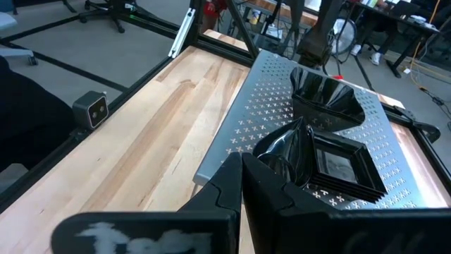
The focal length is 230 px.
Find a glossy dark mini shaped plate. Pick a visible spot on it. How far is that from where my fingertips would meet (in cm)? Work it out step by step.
Where the fingertips would meet: at (246, 165), depth ≈ 10.9 cm
Glossy dark mini shaped plate: at (326, 103), depth ≈ 28.2 cm
Ahead = object depth − fingertip depth = 28.2 − 10.9 = 17.3 cm
Right of the fingertips ≈ 11.6 cm
Down from the fingertips ≈ -4.7 cm
Straight-line distance = √(ahead² + right² + down²) = √(17.3² + 11.6² + (-4.7)²) = 21.4 cm
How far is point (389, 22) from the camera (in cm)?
367.2
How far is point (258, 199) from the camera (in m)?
0.08
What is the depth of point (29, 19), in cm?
225.4
